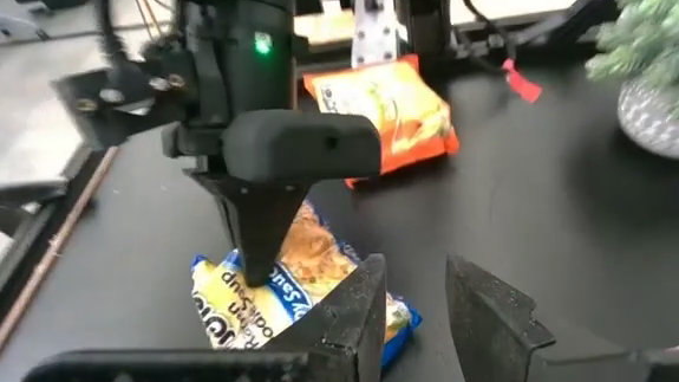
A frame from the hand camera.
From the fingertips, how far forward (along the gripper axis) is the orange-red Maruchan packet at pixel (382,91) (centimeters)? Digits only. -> 27.9
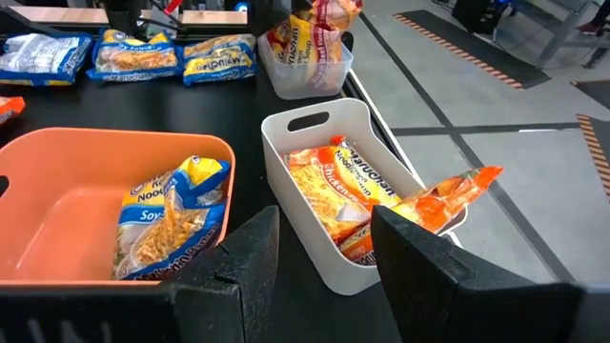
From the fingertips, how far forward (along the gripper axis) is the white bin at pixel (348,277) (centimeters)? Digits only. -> 11.1
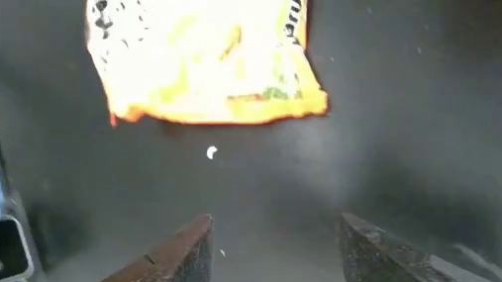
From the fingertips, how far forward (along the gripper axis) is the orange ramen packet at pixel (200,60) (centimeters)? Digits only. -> 7.8
